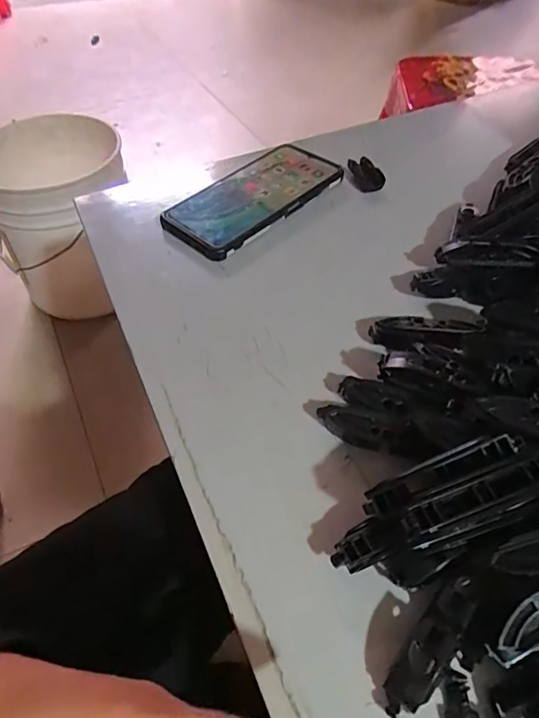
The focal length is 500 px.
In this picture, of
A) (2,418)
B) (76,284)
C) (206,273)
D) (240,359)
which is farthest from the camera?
(2,418)

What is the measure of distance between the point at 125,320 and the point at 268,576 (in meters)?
0.212

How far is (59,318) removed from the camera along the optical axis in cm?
121.5

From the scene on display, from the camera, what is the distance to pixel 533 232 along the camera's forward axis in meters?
0.382

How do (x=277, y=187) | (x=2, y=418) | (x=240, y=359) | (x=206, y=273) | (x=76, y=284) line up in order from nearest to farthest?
(x=240, y=359) → (x=206, y=273) → (x=277, y=187) → (x=76, y=284) → (x=2, y=418)

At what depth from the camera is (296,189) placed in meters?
0.455

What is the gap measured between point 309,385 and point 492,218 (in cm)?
19.4

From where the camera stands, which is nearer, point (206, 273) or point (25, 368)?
point (206, 273)

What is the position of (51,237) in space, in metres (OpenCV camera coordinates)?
(-0.435, -0.243, 0.986)

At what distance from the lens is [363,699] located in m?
0.223

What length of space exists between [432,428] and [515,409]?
4.2cm

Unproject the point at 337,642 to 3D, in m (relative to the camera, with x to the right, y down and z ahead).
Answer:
(0.032, 0.133, 0.237)

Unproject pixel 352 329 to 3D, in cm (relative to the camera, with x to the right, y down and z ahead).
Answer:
(6.1, -2.2, 36.7)

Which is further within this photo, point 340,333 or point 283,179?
point 283,179

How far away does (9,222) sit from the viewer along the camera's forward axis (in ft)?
3.162

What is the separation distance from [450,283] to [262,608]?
0.855 ft

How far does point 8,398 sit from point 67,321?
0.265m

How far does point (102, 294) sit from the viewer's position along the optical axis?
111.2 cm

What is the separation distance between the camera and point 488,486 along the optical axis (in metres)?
0.232

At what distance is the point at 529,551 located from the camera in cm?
23.0

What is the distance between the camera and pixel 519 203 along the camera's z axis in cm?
37.1

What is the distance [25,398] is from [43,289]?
0.298 meters

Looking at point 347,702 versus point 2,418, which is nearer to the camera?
point 347,702
